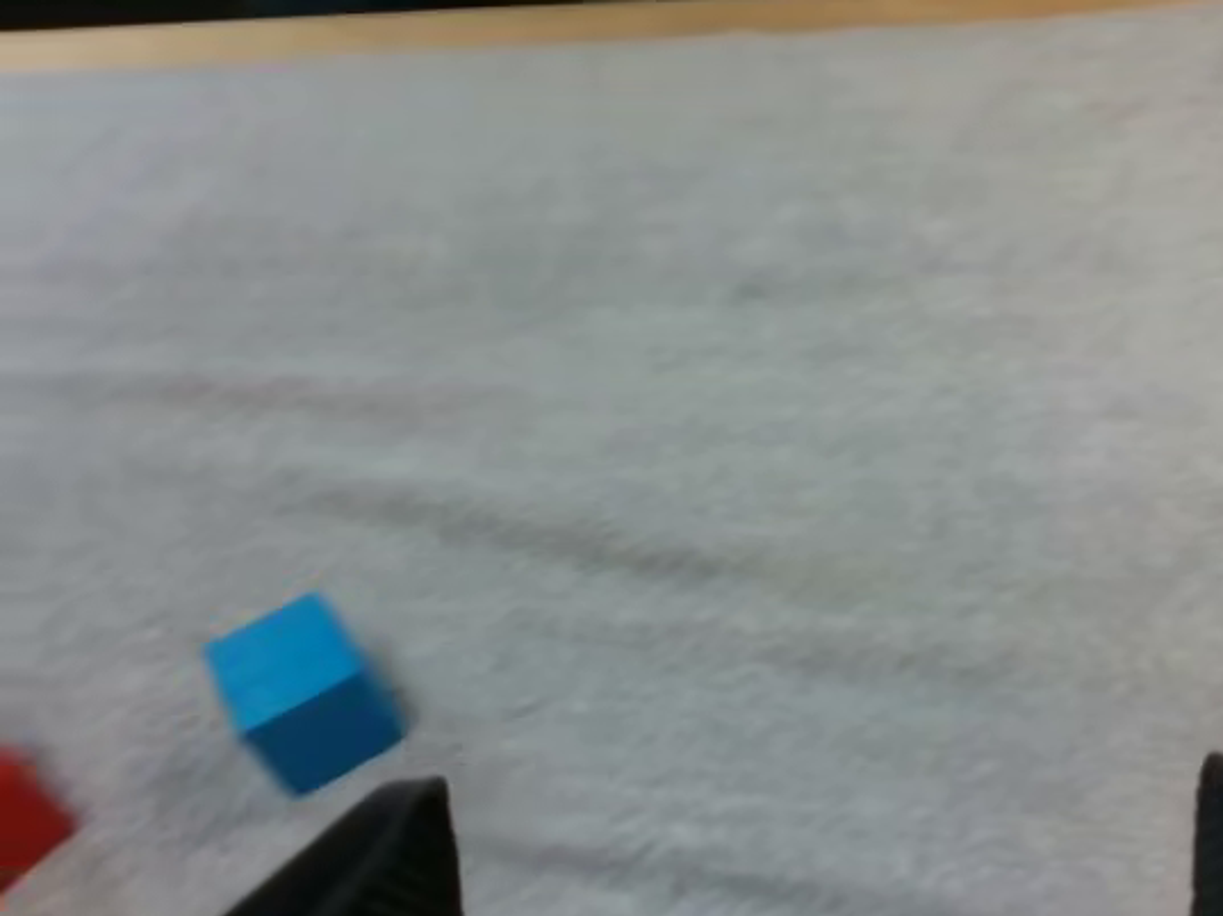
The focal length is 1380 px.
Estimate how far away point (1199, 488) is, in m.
0.456
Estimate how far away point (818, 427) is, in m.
0.499
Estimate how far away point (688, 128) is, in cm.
63.1
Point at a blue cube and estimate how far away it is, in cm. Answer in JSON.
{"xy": [306, 700], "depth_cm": 40.8}
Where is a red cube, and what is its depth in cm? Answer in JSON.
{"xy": [37, 825], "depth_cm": 42.6}
